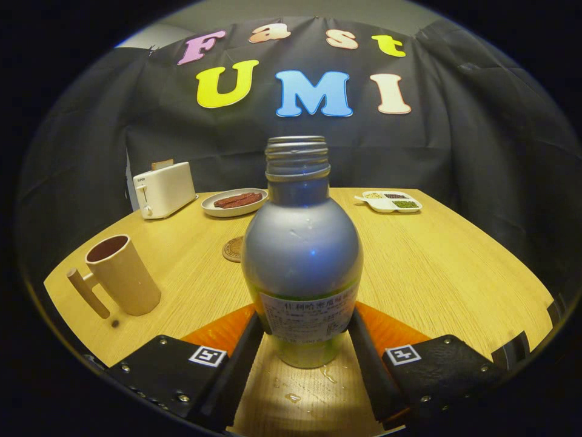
**Q: distance between the silver bottle located at 301,255 and the wooden table located at 448,272 (centimetres)?**
25.0 centimeters

**Tell me: the oval plate located at 234,213 or the wooden table located at 448,272, which is nearer the camera?**
the wooden table

**Which one's further back, the divided white dish located at 390,202 or the spot at pixel 175,103?**
the spot at pixel 175,103

**What is the direct line distance between the round brown coaster located at 232,249 and the divided white dish located at 390,202 (centimetres)?**
39.2 centimeters

**In this picture, how far from the camera is the white toaster located at 163,190 (centimetres)?**
49.7 centimeters

**camera to the spot at pixel 345,150 distance pls
(in centimetres)**
70.3 centimeters

**I'd like the distance from the camera to the silver bottle located at 301,255. (in centimetres)**
7.7 centimeters

**depth of the spot at pixel 425,232
(in centimetres)**
31.4 centimeters

